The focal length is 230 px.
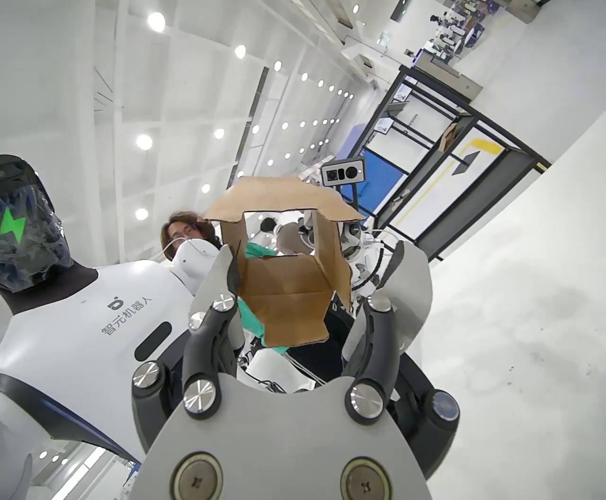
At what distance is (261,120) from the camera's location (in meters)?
4.89

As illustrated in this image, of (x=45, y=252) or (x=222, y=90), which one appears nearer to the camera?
(x=45, y=252)

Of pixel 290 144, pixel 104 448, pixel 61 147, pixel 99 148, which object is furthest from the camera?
pixel 290 144

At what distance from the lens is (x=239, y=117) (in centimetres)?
448.0

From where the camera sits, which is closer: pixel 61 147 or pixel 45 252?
pixel 45 252

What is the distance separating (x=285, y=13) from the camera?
3862mm

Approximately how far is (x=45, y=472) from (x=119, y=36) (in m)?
6.17

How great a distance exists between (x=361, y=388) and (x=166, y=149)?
449.5 cm

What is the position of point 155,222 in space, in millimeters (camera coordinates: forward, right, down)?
(4311, -2478, -528)

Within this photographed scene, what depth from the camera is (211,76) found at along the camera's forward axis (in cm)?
358.2

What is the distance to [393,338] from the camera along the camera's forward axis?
0.242ft

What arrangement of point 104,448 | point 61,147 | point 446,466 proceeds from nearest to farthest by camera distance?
point 446,466, point 104,448, point 61,147

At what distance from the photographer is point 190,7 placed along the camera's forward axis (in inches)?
109.47

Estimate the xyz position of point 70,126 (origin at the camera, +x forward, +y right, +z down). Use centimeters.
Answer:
(241.8, -238.5, -139.9)

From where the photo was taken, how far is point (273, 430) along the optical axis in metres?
0.06

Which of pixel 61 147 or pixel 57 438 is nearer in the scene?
pixel 57 438

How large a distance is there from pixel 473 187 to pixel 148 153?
4.10 m

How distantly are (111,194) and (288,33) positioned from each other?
4.38 meters

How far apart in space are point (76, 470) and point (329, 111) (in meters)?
9.12

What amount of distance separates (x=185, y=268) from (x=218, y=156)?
15.607ft

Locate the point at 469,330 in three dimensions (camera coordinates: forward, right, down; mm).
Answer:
(383, 323, 139)

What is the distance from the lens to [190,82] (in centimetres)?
337.1

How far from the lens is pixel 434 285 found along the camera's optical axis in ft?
1.80
